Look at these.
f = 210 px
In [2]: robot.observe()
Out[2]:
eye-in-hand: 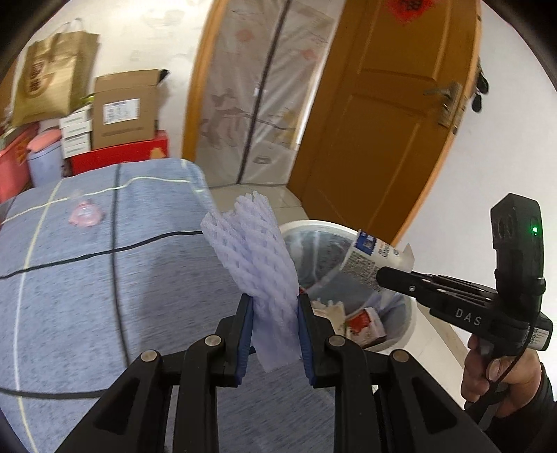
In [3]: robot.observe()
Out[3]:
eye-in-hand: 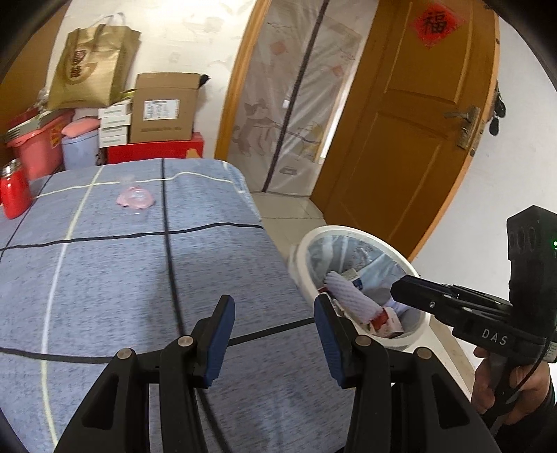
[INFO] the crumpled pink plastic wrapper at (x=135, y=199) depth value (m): 0.275
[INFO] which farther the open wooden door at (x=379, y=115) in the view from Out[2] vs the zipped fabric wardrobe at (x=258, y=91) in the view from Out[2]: zipped fabric wardrobe
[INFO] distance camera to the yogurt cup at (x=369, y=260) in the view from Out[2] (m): 0.186
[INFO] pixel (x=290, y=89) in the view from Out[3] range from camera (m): 1.064
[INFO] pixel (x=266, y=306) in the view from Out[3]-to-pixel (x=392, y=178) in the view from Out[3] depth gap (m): 0.633
